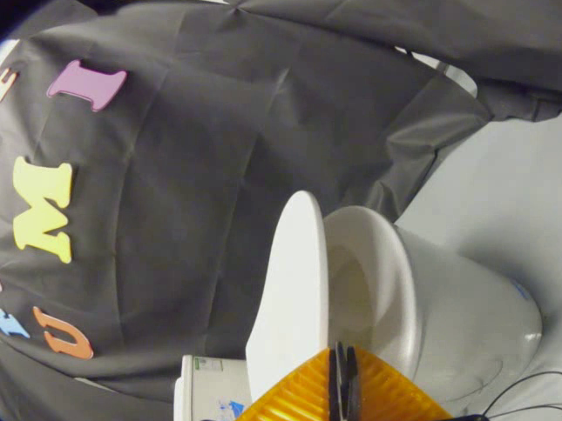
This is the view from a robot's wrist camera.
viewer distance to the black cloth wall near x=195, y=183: 91.4 centimeters.
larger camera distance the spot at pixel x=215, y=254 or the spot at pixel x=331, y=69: The spot at pixel x=215, y=254.
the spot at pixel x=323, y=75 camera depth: 76.7 centimeters.
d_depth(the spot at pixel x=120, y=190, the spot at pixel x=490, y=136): 24.6 centimeters.
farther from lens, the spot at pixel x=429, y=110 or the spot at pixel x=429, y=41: The spot at pixel x=429, y=110.
